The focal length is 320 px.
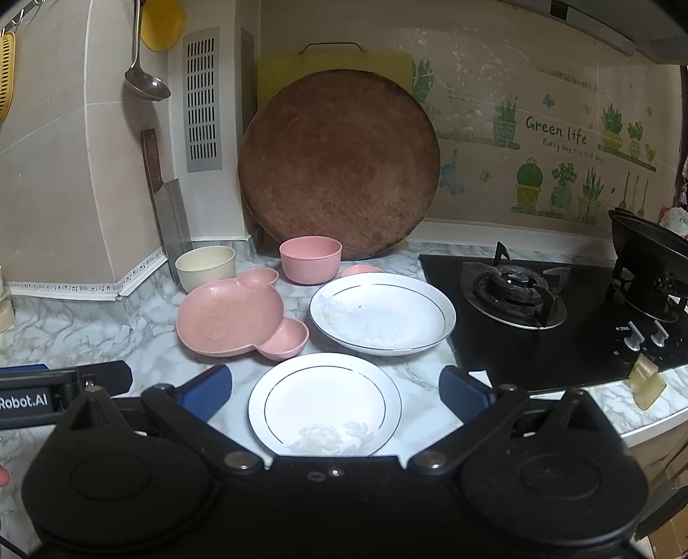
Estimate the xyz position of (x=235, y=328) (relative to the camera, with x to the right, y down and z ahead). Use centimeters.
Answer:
(-15.1, 5.3, 45.6)

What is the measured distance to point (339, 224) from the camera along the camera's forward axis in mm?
629

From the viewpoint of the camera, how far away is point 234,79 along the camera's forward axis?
1.605 feet

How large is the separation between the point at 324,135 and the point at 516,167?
1.598ft

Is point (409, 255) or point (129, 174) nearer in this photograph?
point (129, 174)

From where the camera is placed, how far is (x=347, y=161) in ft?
1.84

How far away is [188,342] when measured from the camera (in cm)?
39.0

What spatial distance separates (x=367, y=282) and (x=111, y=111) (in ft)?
1.70

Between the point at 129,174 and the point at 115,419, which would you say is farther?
the point at 129,174

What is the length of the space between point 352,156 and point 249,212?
0.25 metres

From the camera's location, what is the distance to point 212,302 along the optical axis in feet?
1.65

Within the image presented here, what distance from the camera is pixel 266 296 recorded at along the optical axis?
507mm

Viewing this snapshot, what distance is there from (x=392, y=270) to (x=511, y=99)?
1.718 ft

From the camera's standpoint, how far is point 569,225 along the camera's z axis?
71.4 centimetres

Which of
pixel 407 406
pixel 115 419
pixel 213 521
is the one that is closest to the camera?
pixel 213 521

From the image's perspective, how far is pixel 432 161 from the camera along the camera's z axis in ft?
1.85

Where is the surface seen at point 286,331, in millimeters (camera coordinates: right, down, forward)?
(-68, 52, 422)

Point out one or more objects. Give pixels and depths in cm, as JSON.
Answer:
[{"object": "ladle", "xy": [145, 81], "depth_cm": 36.9}, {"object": "marble-patterned countertop", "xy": [77, 336], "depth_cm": 42.1}, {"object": "pink divided plate", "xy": [231, 316], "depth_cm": 48.2}, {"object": "deeper white plate", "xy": [382, 314], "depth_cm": 47.8}, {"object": "round wooden chopping board", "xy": [339, 164], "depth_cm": 56.4}, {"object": "small white plate", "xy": [324, 403], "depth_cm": 33.0}]
